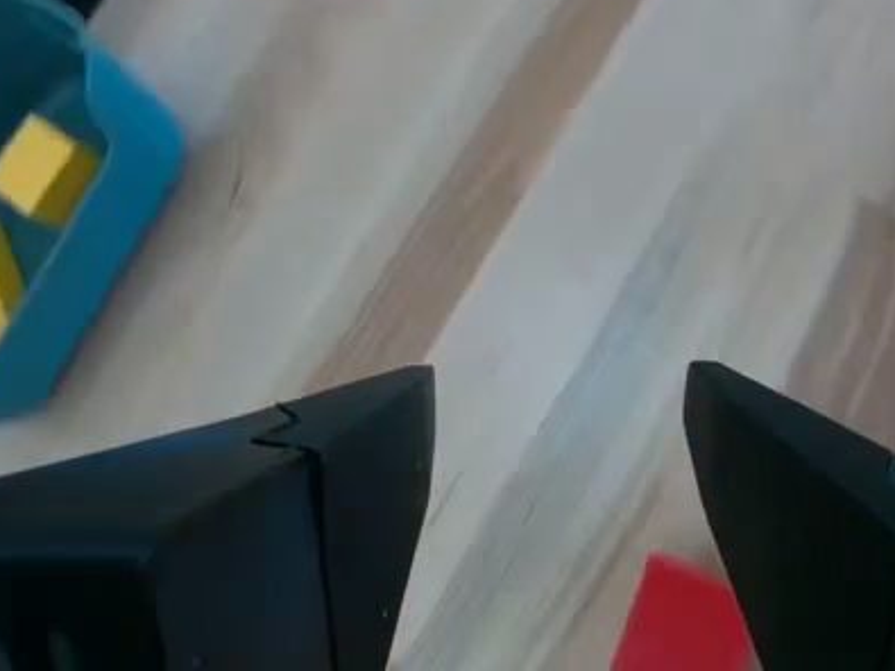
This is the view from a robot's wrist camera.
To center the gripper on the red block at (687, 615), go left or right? right
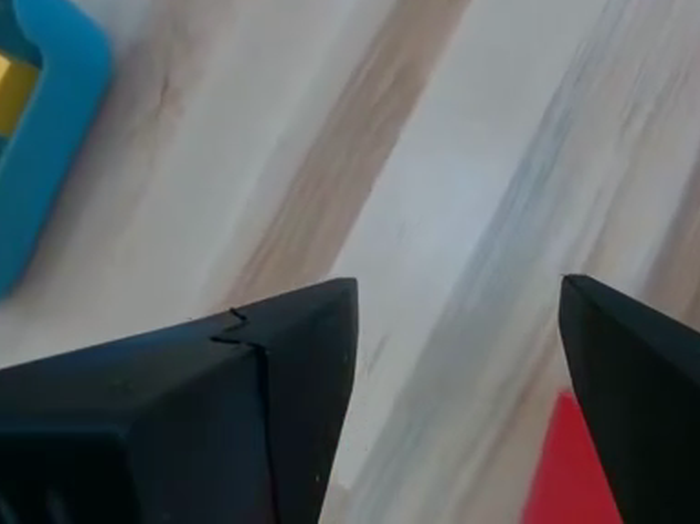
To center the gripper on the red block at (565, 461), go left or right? right
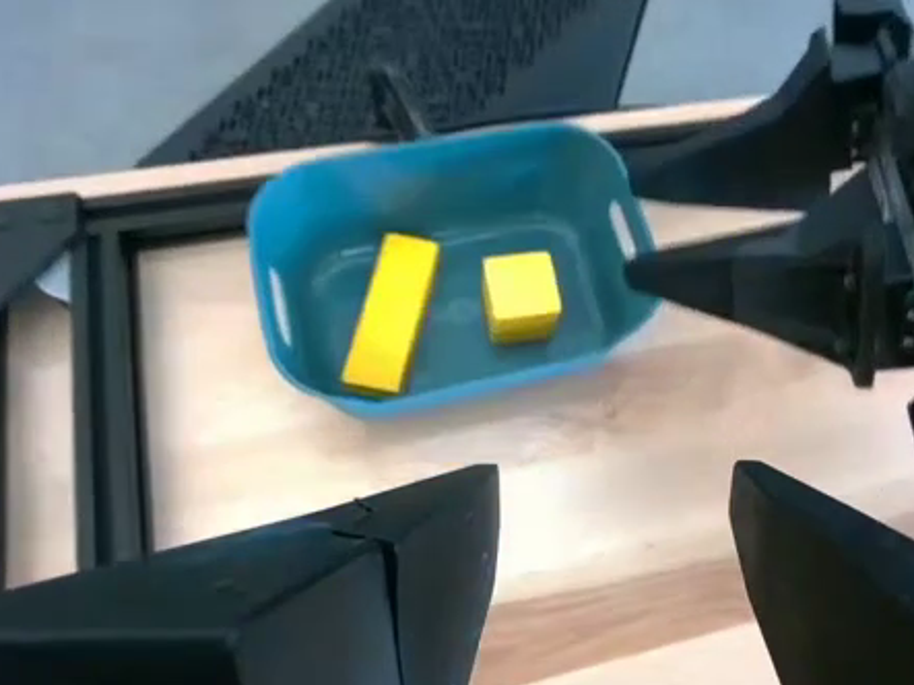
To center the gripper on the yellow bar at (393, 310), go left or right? left
